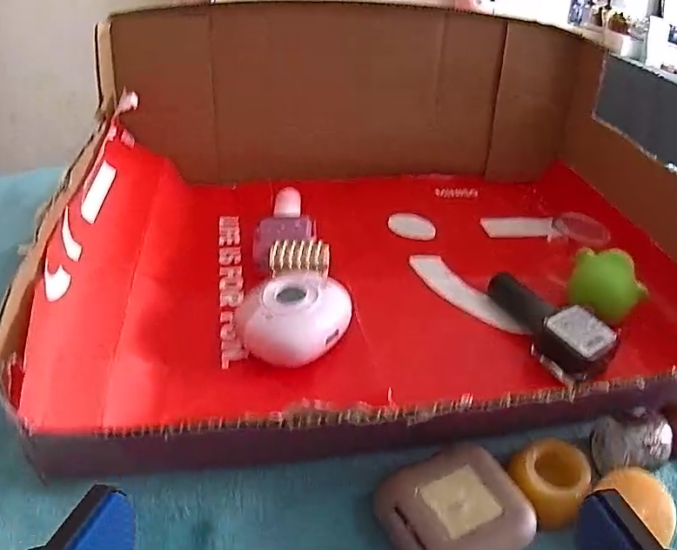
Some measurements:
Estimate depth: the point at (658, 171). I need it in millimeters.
Maybe 309 mm.
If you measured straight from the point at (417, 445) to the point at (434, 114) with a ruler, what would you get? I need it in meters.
Estimated: 0.278 m.
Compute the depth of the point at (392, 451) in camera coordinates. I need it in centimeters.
About 20.3 cm from the camera.
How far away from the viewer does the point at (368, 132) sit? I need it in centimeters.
I'd say 39.7 cm.
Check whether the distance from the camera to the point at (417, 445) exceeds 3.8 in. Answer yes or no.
Yes.
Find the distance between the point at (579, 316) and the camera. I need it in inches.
Maybe 9.9 in.
